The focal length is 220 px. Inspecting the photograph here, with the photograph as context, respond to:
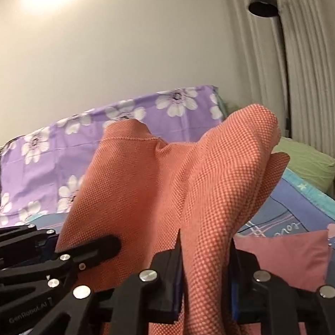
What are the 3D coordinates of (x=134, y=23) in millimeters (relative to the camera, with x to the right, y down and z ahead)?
(-255, -935, 1199)

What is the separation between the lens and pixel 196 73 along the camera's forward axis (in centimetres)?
133.0

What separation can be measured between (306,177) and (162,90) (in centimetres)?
100.6

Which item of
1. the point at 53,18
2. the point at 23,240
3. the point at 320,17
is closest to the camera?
the point at 23,240

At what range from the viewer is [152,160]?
0.210 metres

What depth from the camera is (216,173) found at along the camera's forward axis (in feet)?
0.357

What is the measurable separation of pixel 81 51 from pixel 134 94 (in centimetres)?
47.5

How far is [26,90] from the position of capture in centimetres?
118.8

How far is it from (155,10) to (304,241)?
4.972 ft

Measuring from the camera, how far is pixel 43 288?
3.48 inches

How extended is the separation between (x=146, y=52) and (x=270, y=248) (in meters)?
1.321

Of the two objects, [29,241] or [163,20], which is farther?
[163,20]

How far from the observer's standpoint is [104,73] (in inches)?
49.12

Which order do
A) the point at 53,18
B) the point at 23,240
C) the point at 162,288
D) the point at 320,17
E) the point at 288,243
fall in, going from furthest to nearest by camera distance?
the point at 53,18 > the point at 320,17 > the point at 288,243 > the point at 23,240 > the point at 162,288

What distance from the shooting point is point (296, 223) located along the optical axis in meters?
0.468

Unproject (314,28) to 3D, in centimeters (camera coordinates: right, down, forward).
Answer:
(51.8, -54.4, 56.0)

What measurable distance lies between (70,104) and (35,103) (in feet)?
0.883

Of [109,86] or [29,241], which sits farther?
[109,86]

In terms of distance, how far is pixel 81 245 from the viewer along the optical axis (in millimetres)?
141

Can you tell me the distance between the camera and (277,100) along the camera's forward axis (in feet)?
3.314

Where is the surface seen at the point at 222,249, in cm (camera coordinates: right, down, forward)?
(2.1, 3.3, 8.1)

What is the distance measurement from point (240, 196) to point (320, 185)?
0.669m

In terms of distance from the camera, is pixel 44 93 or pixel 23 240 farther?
pixel 44 93
